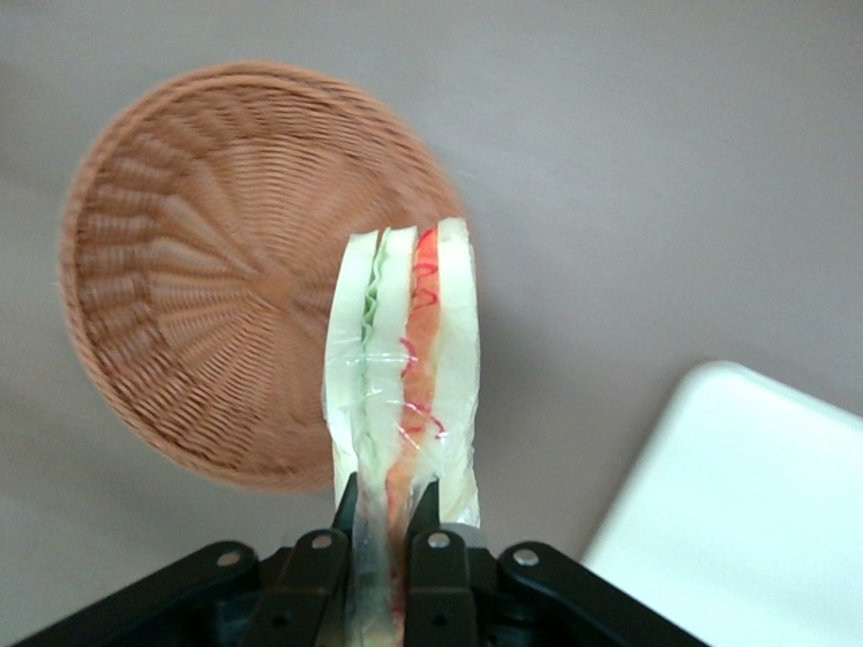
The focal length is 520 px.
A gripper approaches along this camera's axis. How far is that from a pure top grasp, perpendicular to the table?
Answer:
about 11°
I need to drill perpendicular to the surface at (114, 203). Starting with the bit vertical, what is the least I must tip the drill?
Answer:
about 60°
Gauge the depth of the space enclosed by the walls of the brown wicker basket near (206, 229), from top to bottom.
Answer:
about 49mm
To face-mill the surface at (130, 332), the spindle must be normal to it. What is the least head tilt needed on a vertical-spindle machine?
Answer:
about 57°
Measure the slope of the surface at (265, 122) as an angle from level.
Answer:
about 60°
